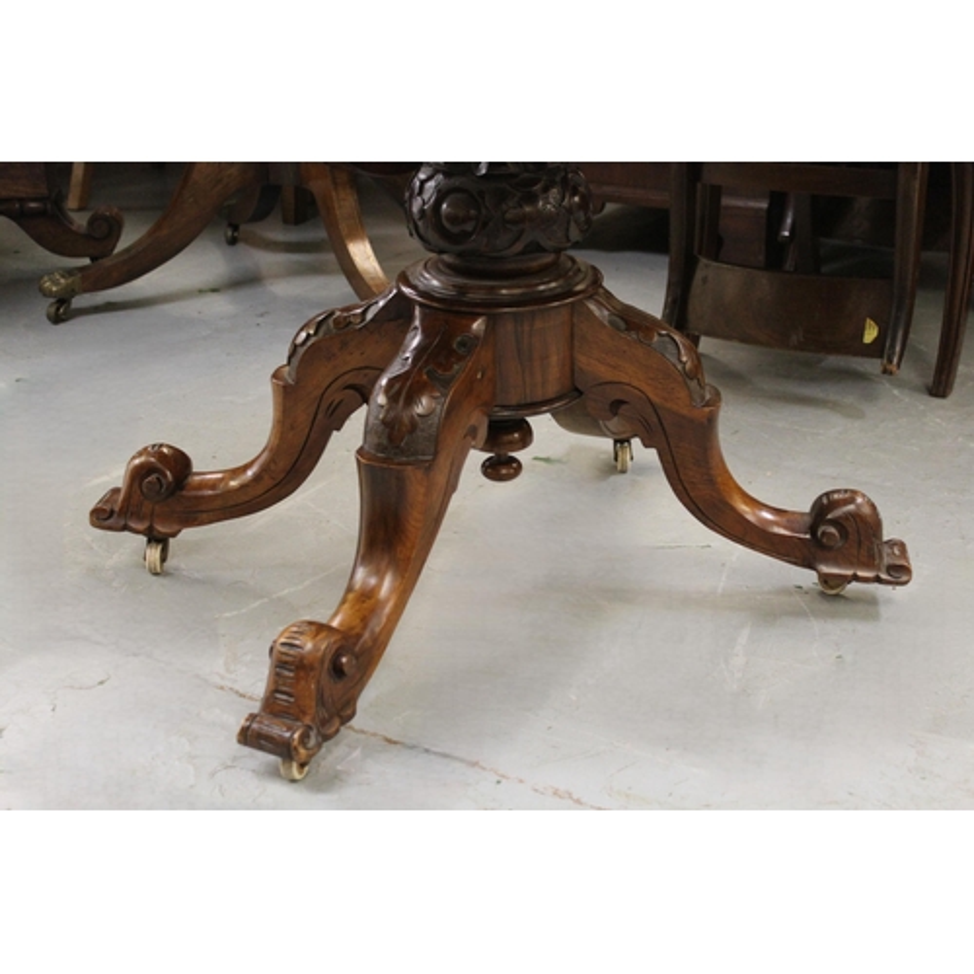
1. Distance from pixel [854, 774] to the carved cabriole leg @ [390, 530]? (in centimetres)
44.7 cm.
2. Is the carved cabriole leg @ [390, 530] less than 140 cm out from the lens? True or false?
False.
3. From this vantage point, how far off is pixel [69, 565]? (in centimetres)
209.7 cm.
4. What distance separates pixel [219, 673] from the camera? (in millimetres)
1905 mm.
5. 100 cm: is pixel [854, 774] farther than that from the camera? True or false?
True.
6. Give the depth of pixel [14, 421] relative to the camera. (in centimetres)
245.9 cm.
